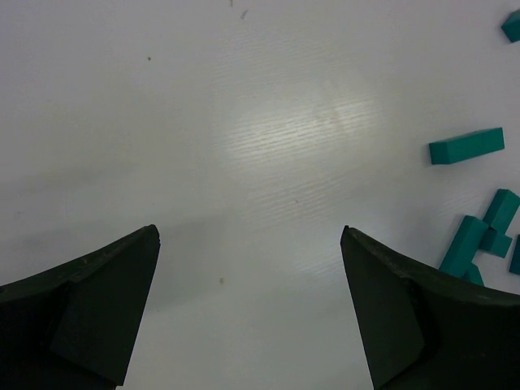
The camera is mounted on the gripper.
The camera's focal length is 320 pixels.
Operator: Would the NumPy slice img[:, img.shape[1] // 2:] include the cube-like teal block located at (461, 148)?
Robot: yes
Operator: Swiping the cube-like teal block located at (461, 148) away from the gripper: left or right, from the camera's view?
Robot: right
Operator: If the gripper's shell got scuffed by the teal-green bar block located at (496, 243), which side, right or left in the camera's view, would the scuff most likely be on?
Robot: right
Operator: Which vertical edge of the frame is the closest one to the chunky block located at (474, 274), left or right?
Robot: right
